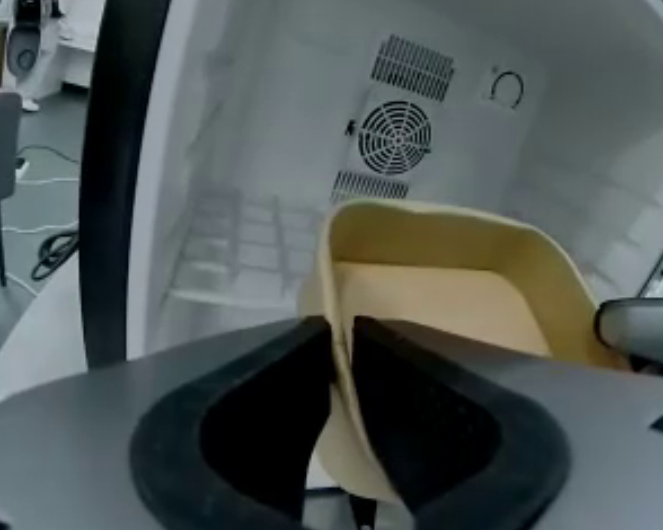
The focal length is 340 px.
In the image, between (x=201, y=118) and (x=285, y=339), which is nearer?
(x=285, y=339)

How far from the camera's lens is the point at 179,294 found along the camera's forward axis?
0.189 metres

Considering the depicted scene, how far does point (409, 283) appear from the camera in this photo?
168 mm

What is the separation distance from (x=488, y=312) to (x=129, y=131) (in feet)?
0.595

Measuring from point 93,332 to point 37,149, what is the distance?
2671 millimetres

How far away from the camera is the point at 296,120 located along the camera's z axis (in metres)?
0.302

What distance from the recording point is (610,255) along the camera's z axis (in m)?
0.273

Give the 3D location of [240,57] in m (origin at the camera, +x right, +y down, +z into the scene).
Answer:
(-0.082, -0.174, 0.249)

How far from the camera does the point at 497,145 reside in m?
0.363

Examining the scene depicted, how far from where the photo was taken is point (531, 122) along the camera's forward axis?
0.350 meters

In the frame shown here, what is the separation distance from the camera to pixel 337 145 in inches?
12.83

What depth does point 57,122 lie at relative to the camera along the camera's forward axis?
2223 mm

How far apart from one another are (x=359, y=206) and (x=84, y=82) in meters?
4.043

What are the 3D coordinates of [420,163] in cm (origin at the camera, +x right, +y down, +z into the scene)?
(9.7, -10.6, 35.0)

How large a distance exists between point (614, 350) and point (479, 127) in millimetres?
276

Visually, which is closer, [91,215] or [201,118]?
[91,215]

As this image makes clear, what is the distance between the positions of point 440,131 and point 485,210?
0.133 m

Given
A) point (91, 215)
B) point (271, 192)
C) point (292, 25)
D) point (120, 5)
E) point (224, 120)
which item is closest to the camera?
point (120, 5)

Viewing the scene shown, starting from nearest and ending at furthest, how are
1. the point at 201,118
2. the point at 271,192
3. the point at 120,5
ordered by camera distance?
the point at 120,5
the point at 201,118
the point at 271,192

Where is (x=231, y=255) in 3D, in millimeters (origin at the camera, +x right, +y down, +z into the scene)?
(-67, -4, 230)

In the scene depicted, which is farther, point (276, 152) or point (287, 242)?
point (276, 152)

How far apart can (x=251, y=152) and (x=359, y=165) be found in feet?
0.365

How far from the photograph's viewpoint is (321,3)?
9.31 inches
